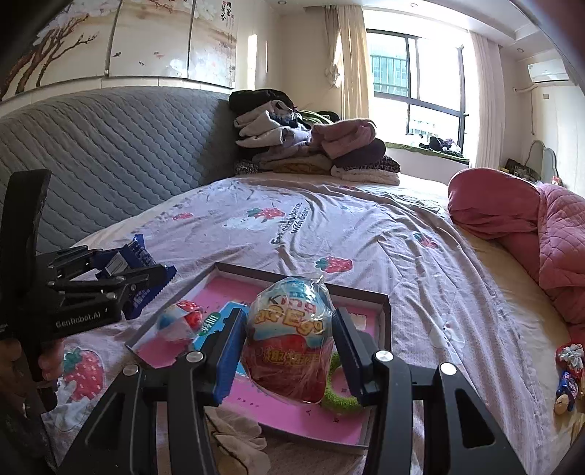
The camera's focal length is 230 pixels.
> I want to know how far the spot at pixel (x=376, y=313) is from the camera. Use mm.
309
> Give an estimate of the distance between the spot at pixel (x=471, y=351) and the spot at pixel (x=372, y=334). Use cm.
16.1
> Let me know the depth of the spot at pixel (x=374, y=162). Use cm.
106.5
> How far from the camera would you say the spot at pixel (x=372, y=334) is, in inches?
10.8
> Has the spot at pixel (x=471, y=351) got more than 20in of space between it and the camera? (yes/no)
No.
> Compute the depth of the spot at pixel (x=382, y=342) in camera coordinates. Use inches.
10.0
